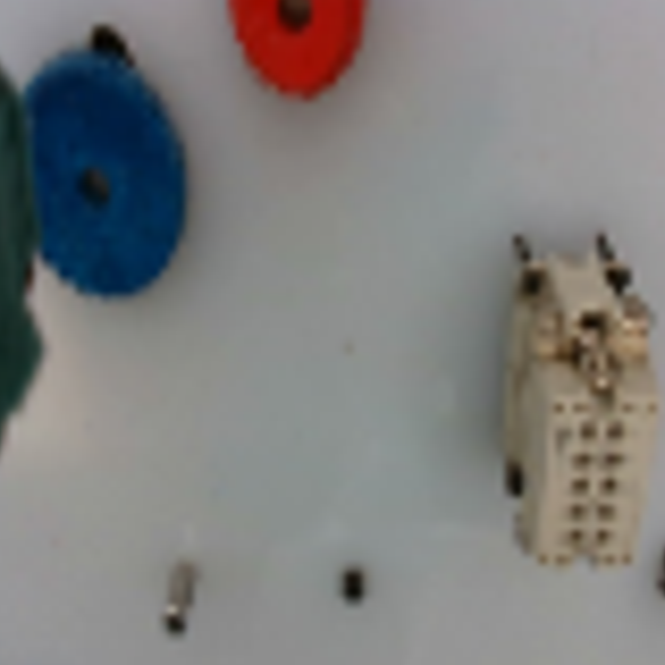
1. Please report the distance between the lens and the blue gear at pixel (105, 172). [centimetres] Answer in JSON.
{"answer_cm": 24.2}
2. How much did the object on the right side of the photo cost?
I can't tell its price from a photo.
3. Estimate the distance between the camera and the point at (164, 88). [centimetres] Answer in JSON.
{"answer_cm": 24.3}
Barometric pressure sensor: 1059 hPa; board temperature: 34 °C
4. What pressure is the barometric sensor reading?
1059 hPa
5. what is distance of the point at (63, 214) to the camera
[centimetres] Answer in JSON.
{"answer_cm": 24.7}
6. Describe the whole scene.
Several parts are spread out on a plain pale grey surface, and the picture is blurry. A blue disc with a central hole is at the upper left, between a green object cut off by the left edge and a red disc cut off by the top edge. A beige block with rows of dark holes is on the right, and a few small metal or dark parts lie near the bottom.
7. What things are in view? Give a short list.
Blue disc, red disc, green object, beige connector-like block, small metal and black parts
